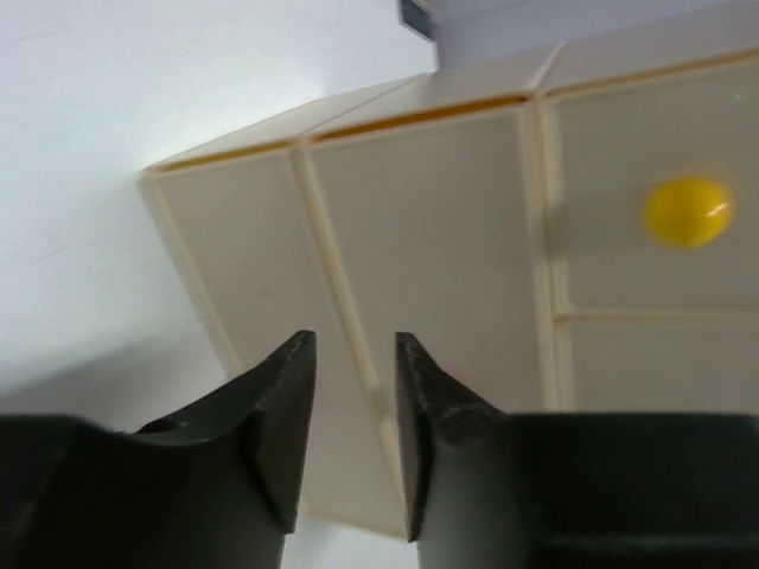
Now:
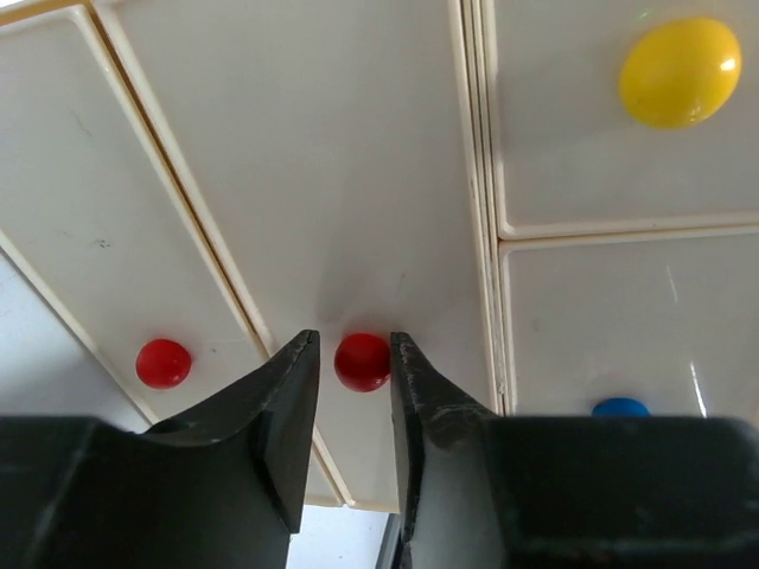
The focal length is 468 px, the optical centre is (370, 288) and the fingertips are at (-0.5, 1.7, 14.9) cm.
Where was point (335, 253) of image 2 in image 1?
[434, 322]
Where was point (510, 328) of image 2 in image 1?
[571, 388]
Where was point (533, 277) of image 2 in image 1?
[587, 347]
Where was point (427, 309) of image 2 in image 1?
[499, 370]
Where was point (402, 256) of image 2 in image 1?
[483, 326]
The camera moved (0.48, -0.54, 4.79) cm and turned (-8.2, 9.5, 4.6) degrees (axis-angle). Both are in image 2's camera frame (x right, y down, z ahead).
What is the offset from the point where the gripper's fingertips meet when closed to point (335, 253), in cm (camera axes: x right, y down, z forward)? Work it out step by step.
Same point in image 1: (434, 322)
Lens distortion: small
Without the rotation = (434, 322) rotated by (8.2, -9.5, -4.6) degrees = (356, 253)
Shift in x = 356 − 335 = 21 px
Pixels from centre = 356 − 370 = -14 px
Depth = (focal length × move right − pixels from centre × move ahead) / shift = (468 × 0.48 − (-14) × 4.79) / 21 = (224.64 − (-67.06)) / 21 = 291.7 / 21 = 13.9 cm
Right of the camera = (x − centre x) × depth / focal length = (335 − 370) × 13.9 / 468 = -1.0 cm
Down from the camera = (y − centre y) × depth / focal length = (253 − 288) × 13.9 / 468 = -1.0 cm
Offset = (right, down, depth) − fingertips = (-1.0, -1.0, 13.9) − (-0.5, 1.7, 14.9) = (-0.5, -2.7, -1.0) cm
Would the fingertips close on that exact spot? no
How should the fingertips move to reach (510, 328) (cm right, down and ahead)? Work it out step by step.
Same point in image 1: (571, 388)
Lens distortion: small
Without the rotation = (571, 388) rotated by (8.2, -9.5, -4.6) degrees = (486, 304)
Shift in x = 486 − 510 = -24 px
Pixels from centre = 486 − 370 = 116 px
Depth = (focal length × move right − pixels from centre × move ahead) / shift = (468 × 0.48 − 116 × 4.79) / (-24) = (224.64 − 555.64) / (-24) = -331 / (-24) = 13.8 cm
Right of the camera = (x − centre x) × depth / focal length = (510 − 370) × 13.8 / 468 = 4.1 cm
Down from the camera = (y − centre y) × depth / focal length = (328 − 288) × 13.8 / 468 = 1.2 cm
Offset = (right, down, depth) − fingertips = (4.1, 1.2, 13.8) − (-0.5, 1.7, 14.9) = (4.6, -0.5, -1.1) cm
Would the fingertips close on that exact spot? maybe
